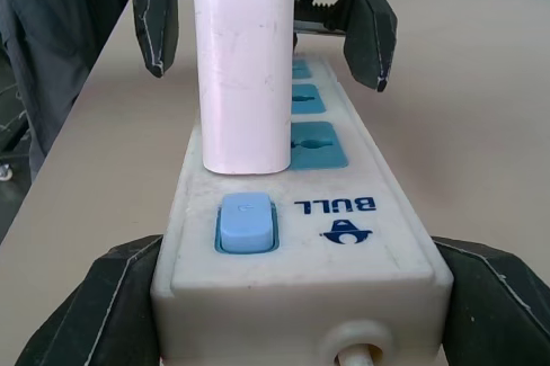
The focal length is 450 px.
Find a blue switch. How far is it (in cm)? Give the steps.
Position in the image: (244, 222)
Edges: (216, 223), (276, 223)
Size in the image = 276 - 216 = 60 px
True size ~ 1.2 cm
Depth = focal length * true size / size in the image = 450 * 1.2 / 60 = 9.0 cm
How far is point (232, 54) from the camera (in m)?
0.099
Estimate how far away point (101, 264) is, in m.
0.079
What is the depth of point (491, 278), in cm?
7.0
